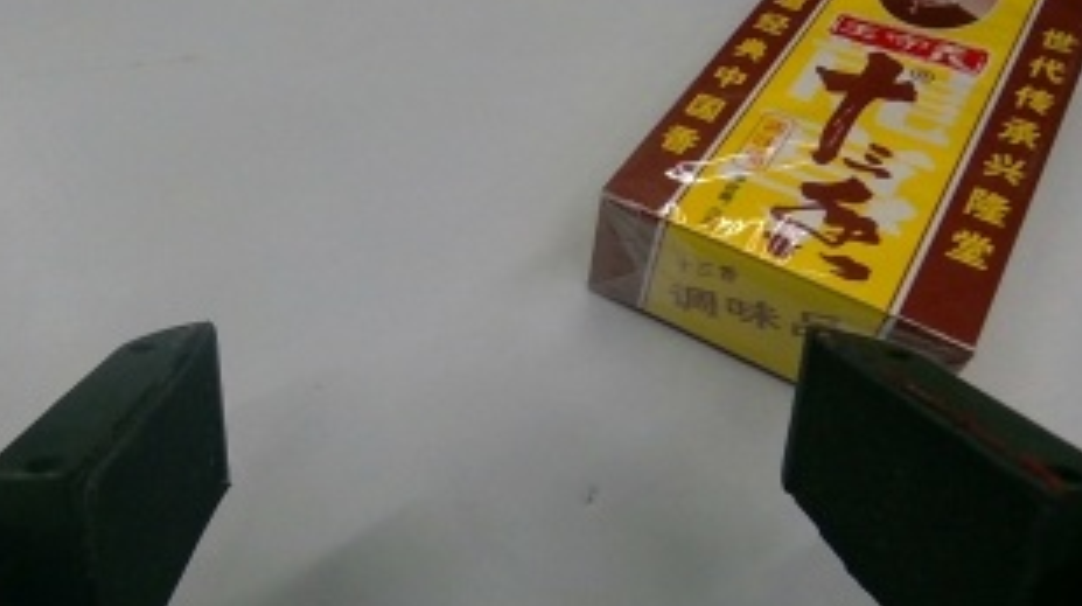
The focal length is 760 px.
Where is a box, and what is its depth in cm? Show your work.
Position in the image: (814, 201)
Endpoints: (700, 77), (1027, 203)
Apparent size = √((1027 − 700)² + (203 − 77)²) = 350 px
Physical size ≈ 5.7 cm
Distance = focal length × physical size ÷ apparent size = 760 × 5.7 ÷ 350 = 12.4 cm
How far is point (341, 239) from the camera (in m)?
0.156
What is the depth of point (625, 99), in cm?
17.9
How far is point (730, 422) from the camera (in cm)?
12.6
